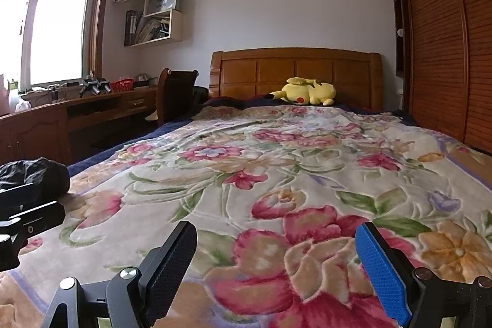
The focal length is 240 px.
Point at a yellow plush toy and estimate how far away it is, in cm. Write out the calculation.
Location: (300, 90)
Edges: (282, 88), (335, 96)
Size in pixels = sqrt((335 - 282)**2 + (96 - 88)**2) = 54 px
Actual size ~ 37.3 cm
Depth = focal length * actual size / size in pixels = 240 * 37.3 / 54 = 165.8 cm
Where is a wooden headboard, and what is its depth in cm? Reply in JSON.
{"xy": [242, 75], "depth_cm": 183.7}
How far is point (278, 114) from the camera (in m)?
1.477
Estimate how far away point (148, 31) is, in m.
1.711
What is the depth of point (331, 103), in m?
1.580
